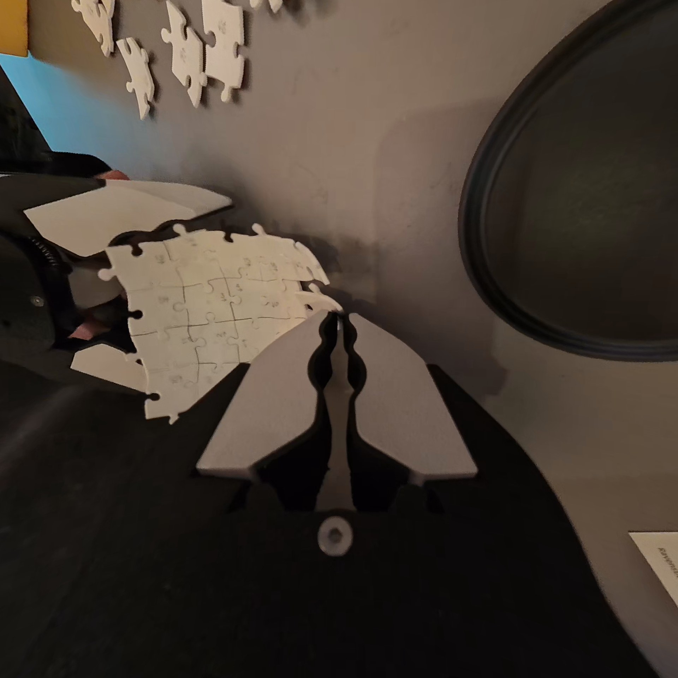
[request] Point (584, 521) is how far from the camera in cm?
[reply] The distance between the lens and point (584, 521) is 11.5 cm.
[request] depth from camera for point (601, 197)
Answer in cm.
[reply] In camera coordinates, point (601, 197) has a depth of 7.1 cm.
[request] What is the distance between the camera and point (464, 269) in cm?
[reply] From the lens, point (464, 269) is about 10.8 cm away.
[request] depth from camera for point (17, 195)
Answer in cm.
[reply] The camera sees point (17, 195) at a depth of 13.1 cm.
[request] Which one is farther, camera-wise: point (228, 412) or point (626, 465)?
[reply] Of the pair point (228, 412) and point (626, 465), the one farther out is point (626, 465).
